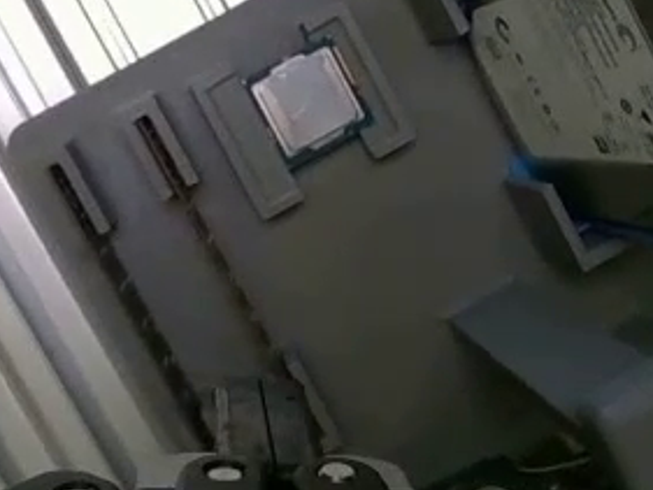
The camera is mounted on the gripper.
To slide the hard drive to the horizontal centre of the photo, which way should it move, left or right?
Left
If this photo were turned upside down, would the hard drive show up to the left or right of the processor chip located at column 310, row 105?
Left
